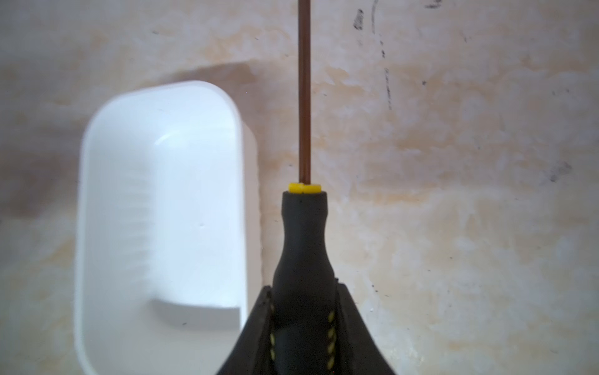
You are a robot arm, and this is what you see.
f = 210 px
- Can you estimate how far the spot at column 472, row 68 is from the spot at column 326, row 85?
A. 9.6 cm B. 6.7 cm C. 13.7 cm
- C.
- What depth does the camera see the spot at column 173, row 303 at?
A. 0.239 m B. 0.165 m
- A.
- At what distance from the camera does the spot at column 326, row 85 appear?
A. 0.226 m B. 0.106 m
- A.
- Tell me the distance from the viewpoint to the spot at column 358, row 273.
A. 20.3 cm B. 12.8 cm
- A.
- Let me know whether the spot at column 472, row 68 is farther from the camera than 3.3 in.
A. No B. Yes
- B.
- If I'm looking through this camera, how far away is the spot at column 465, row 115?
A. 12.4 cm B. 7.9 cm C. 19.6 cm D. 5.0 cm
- C.
